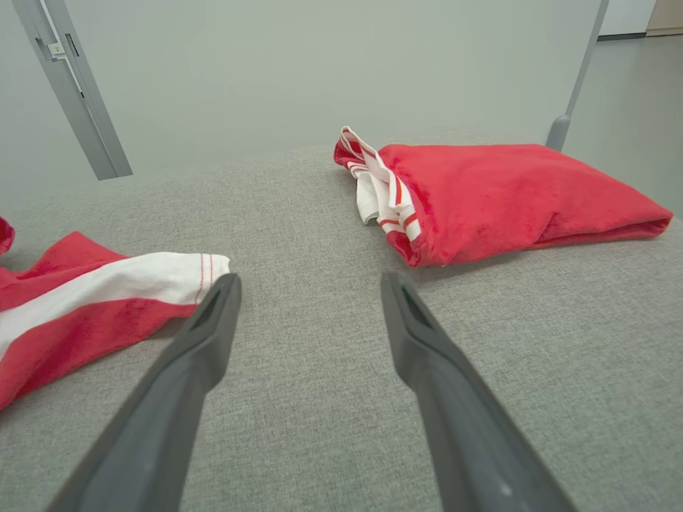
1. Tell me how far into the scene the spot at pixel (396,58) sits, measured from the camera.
It's 66.9cm away.
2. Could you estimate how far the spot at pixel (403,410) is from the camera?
It's roughly 17.0cm from the lens.
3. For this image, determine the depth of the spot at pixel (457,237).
Close to 21.9cm.
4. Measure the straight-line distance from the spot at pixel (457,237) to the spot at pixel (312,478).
About 15.1cm.
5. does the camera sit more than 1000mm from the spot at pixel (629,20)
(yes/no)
Yes
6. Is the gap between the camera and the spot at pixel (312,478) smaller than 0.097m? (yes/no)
No
